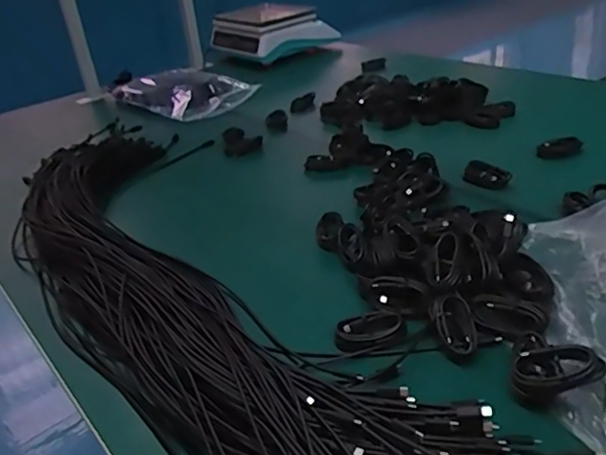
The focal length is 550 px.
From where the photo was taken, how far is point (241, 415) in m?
0.47

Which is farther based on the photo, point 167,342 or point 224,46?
point 224,46

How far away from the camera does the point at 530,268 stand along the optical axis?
0.62 meters

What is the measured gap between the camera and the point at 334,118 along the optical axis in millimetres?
1117

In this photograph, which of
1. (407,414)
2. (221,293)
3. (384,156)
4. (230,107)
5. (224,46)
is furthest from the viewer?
(224,46)

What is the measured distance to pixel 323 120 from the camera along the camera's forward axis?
1.12m

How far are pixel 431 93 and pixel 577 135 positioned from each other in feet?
0.96

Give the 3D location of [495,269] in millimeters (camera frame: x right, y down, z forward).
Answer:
(214, 46, 614)

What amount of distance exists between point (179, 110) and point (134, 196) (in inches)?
12.62

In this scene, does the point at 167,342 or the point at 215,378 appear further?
the point at 167,342

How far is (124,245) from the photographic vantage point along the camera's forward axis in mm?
763

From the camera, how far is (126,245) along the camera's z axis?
0.76 meters

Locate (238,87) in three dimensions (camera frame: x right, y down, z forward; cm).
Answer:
(-14.8, -31.9, 126.2)

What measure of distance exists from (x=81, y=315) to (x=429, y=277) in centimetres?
40.0

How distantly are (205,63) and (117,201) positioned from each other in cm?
73.8

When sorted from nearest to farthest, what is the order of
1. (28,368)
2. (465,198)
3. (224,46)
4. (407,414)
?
(407,414)
(465,198)
(224,46)
(28,368)

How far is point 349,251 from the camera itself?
2.306 ft

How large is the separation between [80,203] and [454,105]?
0.70m

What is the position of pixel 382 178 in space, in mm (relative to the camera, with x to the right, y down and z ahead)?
(126, -79, 878)

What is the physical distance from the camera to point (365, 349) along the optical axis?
567 millimetres

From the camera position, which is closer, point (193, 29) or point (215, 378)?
point (215, 378)

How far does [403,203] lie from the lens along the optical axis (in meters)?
0.74

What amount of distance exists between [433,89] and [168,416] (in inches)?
33.45
